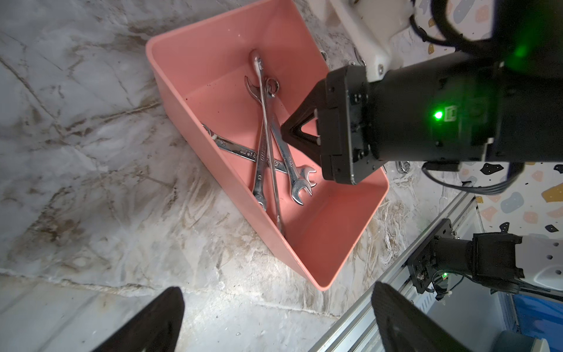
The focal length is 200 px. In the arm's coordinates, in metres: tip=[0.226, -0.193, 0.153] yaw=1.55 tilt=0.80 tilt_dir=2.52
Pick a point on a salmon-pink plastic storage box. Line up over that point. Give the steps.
Salmon-pink plastic storage box: pixel (198, 56)
Going straight down, the gripper lands at: (212, 252)
Error right in the picture ≈ -0.034 m
Error up in the picture ≈ 0.166 m
Picture right, in the arm's axes = (cos(yaw), sin(yaw)) = (cos(1.55), sin(1.55)) = (0.021, 1.000)
Picture up, in the arm's axes = (-sin(yaw), cos(yaw)) = (-1.000, 0.021)
Move = error right × picture right + error up × picture up = -0.034 × (0.021, 1.000) + 0.166 × (-1.000, 0.021) = (-0.167, -0.031) m
Target = tip + move = (0.226, -0.193) + (-0.167, -0.031) = (0.059, -0.224) m
Length of the move = √((-0.167)² + (-0.031)²) = 0.170 m
Lined up before moving (within 0.02 m)? 0.170 ≥ 0.02, so no
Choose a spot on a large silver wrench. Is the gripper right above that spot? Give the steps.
Large silver wrench: pixel (255, 57)
Going straight down, the gripper lands at: (212, 252)
Error right in the picture ≈ 0.033 m
Error up in the picture ≈ 0.216 m
Picture right, in the arm's axes = (cos(yaw), sin(yaw)) = (cos(1.55), sin(1.55)) = (0.021, 1.000)
Picture up, in the arm's axes = (-sin(yaw), cos(yaw)) = (-1.000, 0.021)
Move = error right × picture right + error up × picture up = 0.033 × (0.021, 1.000) + 0.216 × (-1.000, 0.021) = (-0.215, 0.038) m
Target = tip + move = (0.226, -0.193) + (-0.215, 0.038) = (0.011, -0.155) m
Length of the move = √((-0.215)² + 0.038²) = 0.218 m
Lined up (within 0.02 m)? 0.218 ≥ 0.02, so no
